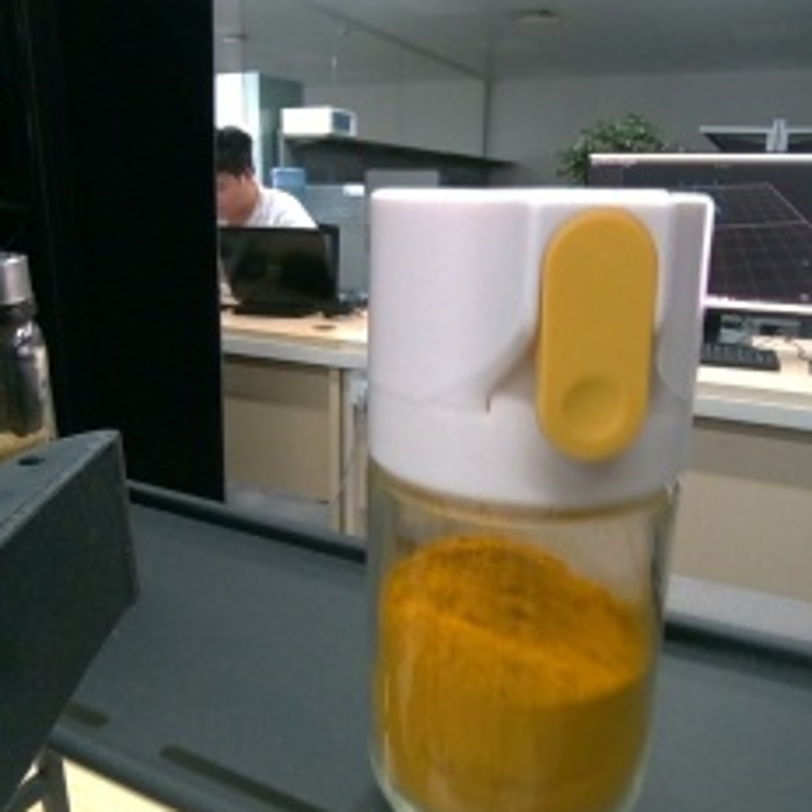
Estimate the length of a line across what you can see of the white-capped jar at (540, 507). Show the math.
True span ≈ 5.5 cm
Opposite edges: (372, 507), (673, 507)
Span in pixels = 673 − 372 = 301 px
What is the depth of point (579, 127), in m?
5.704
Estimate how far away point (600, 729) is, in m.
0.141
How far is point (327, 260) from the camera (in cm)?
196.9
